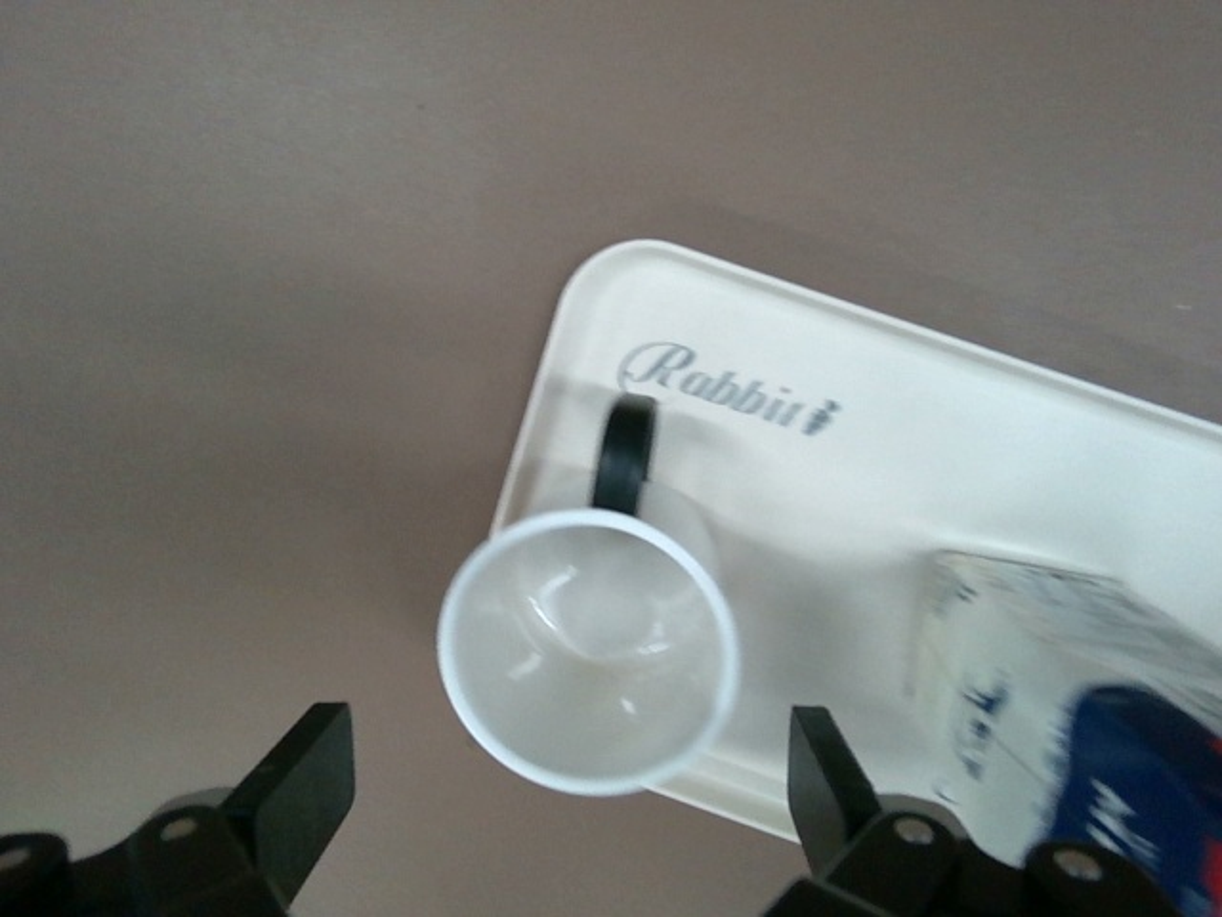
Prompt: width of the cup?
Response: 12.0 cm

Prompt: What is the depth value of the milk?
Response: 19.7 cm

